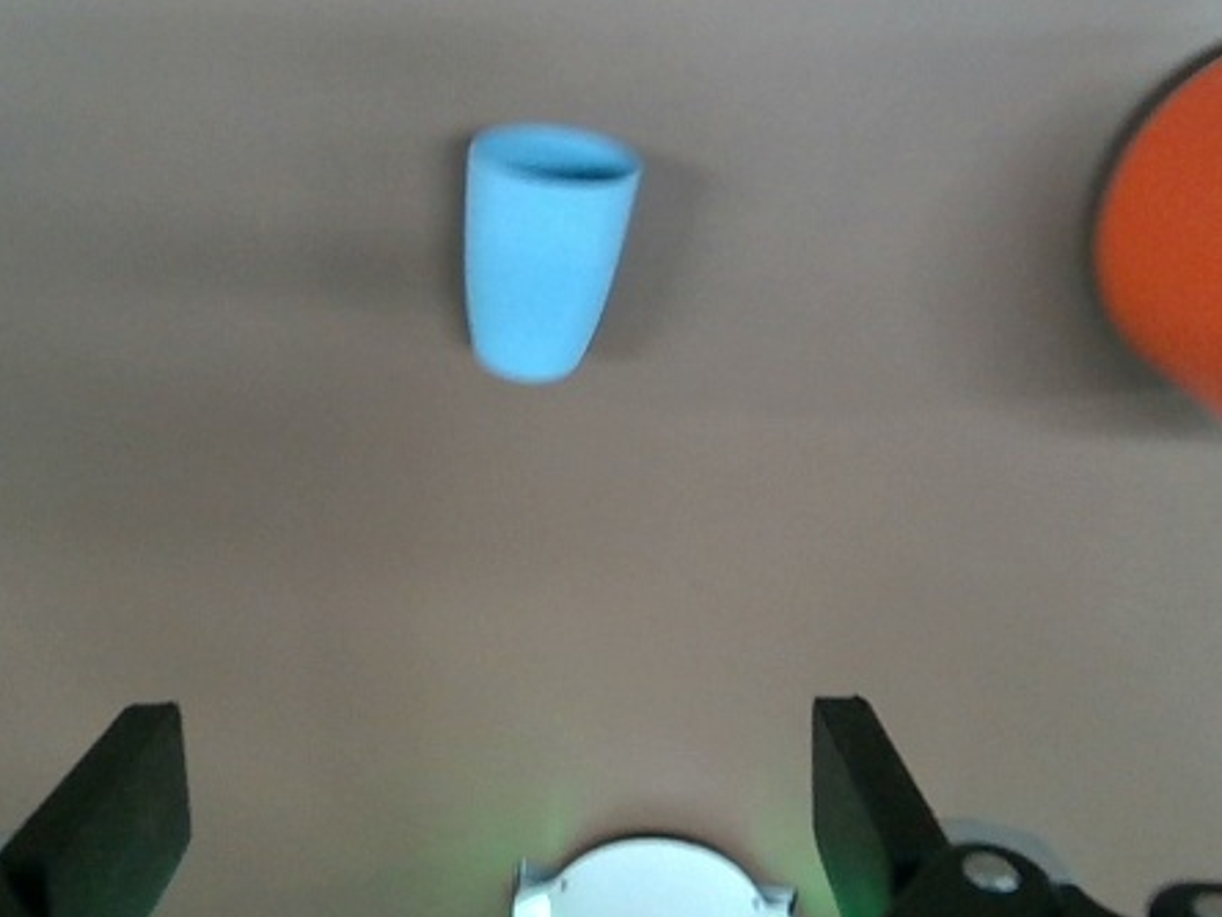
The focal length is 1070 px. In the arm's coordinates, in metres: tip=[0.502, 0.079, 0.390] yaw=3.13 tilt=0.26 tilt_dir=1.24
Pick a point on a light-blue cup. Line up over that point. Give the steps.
Light-blue cup: at (549, 185)
Where the gripper would land: (598, 202)
Error right in the image ≈ -0.021 m
Error up in the image ≈ 0.009 m
Image right, in the arm's axes = (cos(yaw), sin(yaw)) = (cos(3.13), sin(3.13)) = (-1.000, 0.012)
Image up, in the arm's axes = (-sin(yaw), cos(yaw)) = (-0.012, -1.000)
Move = error right · image right + error up · image up = -0.021 · (-1.000, 0.012) + 0.009 · (-0.012, -1.000) = (0.021, -0.009) m
Goal = tip + move = (0.502, 0.079) + (0.021, -0.009) = (0.523, 0.070) m
Length of the move = √(0.021² + (-0.009)²) = 0.023 m
Lined up before moving (within 0.02 m)? 0.023 ≥ 0.02, so no
